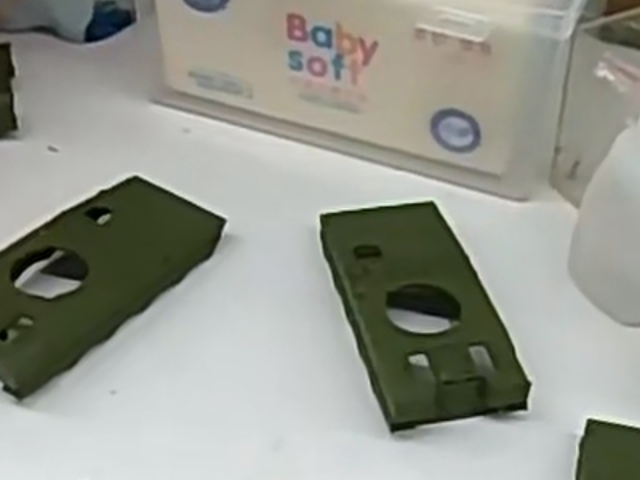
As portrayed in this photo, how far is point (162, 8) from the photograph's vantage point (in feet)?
1.55

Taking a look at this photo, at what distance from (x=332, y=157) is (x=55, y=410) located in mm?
165

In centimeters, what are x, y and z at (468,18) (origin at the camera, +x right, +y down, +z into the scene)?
(5.3, -7.8, 40.9)

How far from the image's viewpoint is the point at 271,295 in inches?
16.17

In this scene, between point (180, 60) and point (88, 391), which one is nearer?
point (88, 391)

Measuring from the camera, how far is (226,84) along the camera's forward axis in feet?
1.59

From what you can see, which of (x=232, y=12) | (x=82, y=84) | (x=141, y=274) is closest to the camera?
(x=141, y=274)

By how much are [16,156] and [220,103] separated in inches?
3.37

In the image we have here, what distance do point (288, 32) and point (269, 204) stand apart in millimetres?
68

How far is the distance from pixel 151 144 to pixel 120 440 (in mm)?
161

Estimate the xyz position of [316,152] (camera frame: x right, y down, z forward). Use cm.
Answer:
(-0.1, -3.6, 47.7)

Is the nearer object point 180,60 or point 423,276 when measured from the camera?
point 423,276

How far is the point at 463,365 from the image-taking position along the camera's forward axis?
36.2 centimetres

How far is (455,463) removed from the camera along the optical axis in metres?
0.35

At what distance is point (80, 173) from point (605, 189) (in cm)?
20.8

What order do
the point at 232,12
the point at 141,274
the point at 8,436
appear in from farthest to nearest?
the point at 232,12 → the point at 141,274 → the point at 8,436

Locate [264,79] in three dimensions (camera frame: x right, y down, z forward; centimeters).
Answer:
(-2.2, -6.5, 47.4)

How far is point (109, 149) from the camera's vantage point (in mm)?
480

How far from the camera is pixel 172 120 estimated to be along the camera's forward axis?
1.630 ft

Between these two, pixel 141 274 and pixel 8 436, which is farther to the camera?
pixel 141 274

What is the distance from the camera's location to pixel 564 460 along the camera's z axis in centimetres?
35.1

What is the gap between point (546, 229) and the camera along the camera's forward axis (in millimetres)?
447

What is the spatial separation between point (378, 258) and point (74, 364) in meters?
0.11
